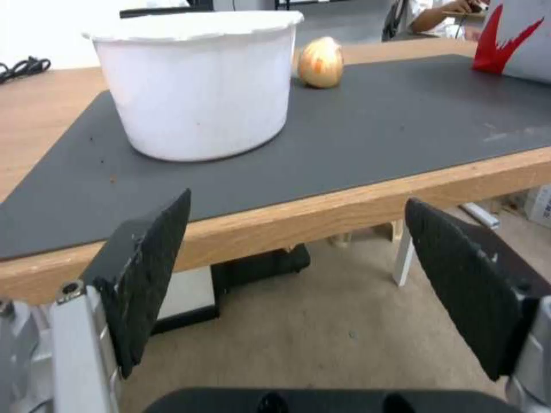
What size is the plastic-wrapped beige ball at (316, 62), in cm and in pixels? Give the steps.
True span ≈ 7.4 cm
Endpoints: (298, 62), (343, 62)
Apparent span = 343 − 298 = 45 px
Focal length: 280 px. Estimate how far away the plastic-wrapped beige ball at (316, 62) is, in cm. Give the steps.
Distance from the camera = focal length × true span / apparent span = 280 × 7.4 / 45 = 46.0 cm
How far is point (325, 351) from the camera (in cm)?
101.1
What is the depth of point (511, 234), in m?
1.441
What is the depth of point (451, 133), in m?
0.327
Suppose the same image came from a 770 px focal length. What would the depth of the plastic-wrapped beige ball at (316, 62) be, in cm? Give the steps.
Distance from the camera = focal length × true span / apparent span = 770 × 7.4 / 45 = 126.6 cm
